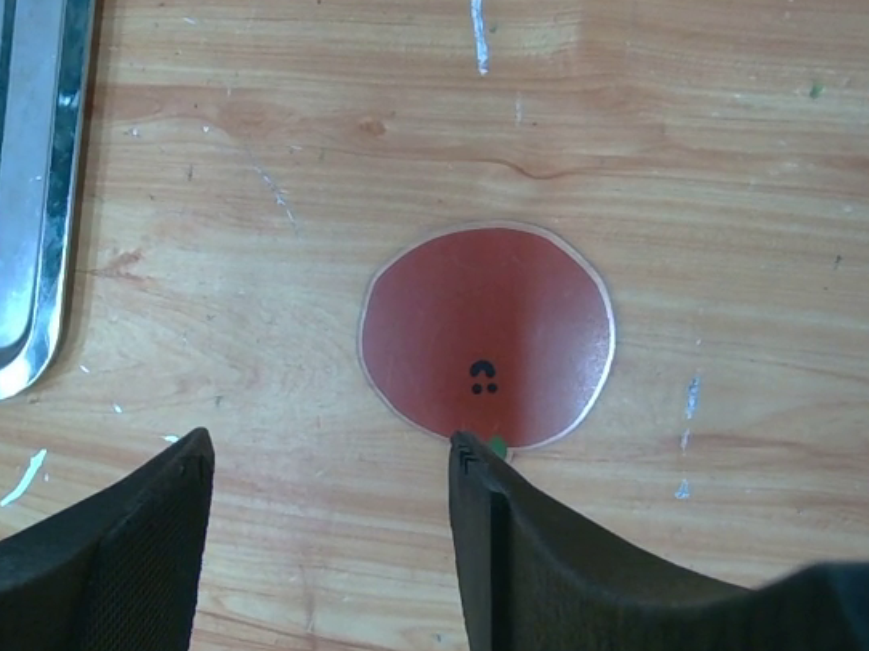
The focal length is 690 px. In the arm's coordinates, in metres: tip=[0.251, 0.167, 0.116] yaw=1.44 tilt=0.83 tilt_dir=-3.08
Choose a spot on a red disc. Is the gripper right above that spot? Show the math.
Red disc: at (488, 315)
Going straight down, the gripper lands at: (405, 398)
Gap right in the picture ≈ 0.029 m
Gap up in the picture ≈ 0.030 m
Picture right, in the arm's axes = (cos(yaw), sin(yaw)) = (cos(1.44), sin(1.44)) = (0.130, 0.991)
Picture up, in the arm's axes = (-sin(yaw), cos(yaw)) = (-0.991, 0.130)
Move = gap right × picture right + gap up × picture up = 0.029 × (0.130, 0.991) + 0.030 × (-0.991, 0.130) = (-0.026, 0.033) m
New position = tip + move = (0.251, 0.167) + (-0.026, 0.033) = (0.225, 0.200) m
Length of the move = √((-0.026)² + 0.033²) = 0.042 m
Lined up (within 0.02 m)? 0.042 ≥ 0.02, so no
